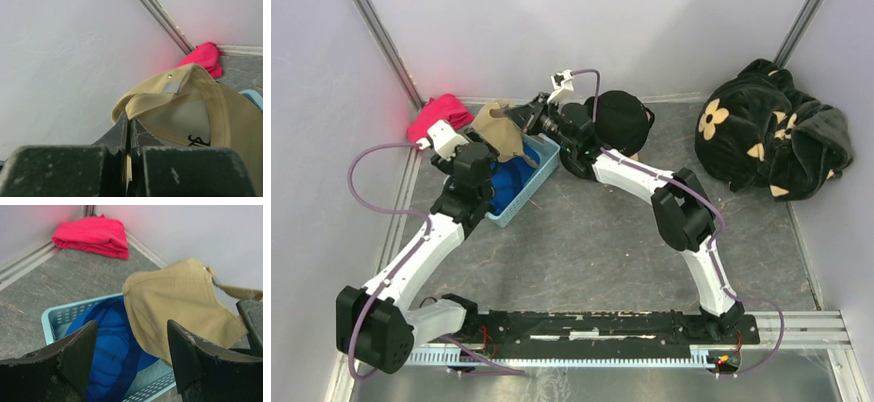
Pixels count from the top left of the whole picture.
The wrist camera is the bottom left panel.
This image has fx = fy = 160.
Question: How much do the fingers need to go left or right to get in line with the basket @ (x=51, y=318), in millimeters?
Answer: 147 left

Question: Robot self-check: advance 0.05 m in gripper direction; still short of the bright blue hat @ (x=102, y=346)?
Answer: Yes.

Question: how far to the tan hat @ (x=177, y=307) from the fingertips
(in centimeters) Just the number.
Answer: 7.3

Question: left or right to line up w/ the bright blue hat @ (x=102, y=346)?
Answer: left

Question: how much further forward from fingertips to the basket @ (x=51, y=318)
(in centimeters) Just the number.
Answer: 8.5

